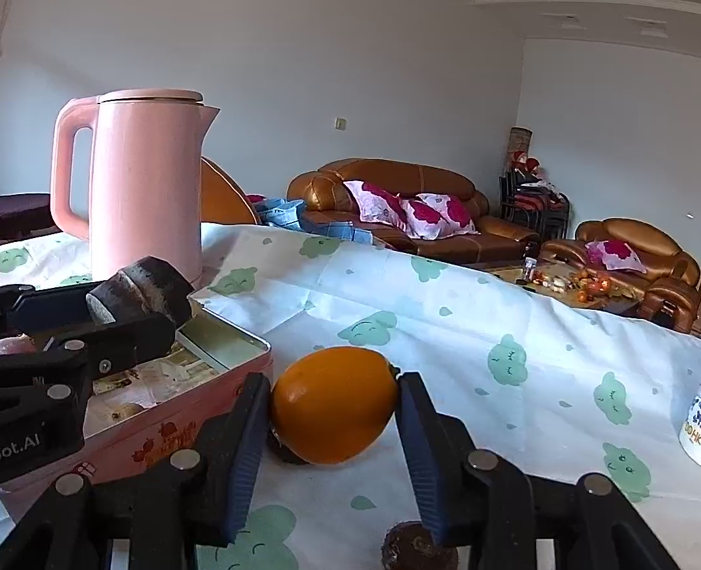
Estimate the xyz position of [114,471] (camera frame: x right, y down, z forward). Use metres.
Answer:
(-0.120, 0.097, 0.162)

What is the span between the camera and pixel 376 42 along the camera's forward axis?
9.233 ft

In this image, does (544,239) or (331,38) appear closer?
(331,38)

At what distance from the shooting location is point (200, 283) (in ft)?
1.50

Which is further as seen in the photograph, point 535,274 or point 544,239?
point 544,239

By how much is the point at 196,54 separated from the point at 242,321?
95.73 inches

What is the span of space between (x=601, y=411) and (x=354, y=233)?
145.9cm

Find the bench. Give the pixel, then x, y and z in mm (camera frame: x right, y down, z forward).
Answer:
[455,327], at (111, 45, 409)

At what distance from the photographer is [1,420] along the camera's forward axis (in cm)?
6.3

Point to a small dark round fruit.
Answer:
[416, 557]

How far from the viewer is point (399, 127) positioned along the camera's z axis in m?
3.24

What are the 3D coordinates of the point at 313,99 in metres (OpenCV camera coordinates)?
(-0.258, -1.367, 2.695)

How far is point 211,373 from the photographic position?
0.29 metres

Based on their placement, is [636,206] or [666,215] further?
[636,206]

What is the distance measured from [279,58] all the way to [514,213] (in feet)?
9.00

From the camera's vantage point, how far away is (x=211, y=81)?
2.22 m

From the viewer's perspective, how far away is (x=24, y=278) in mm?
370

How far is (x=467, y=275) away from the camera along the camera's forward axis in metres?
0.44

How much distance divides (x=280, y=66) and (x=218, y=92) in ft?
1.64
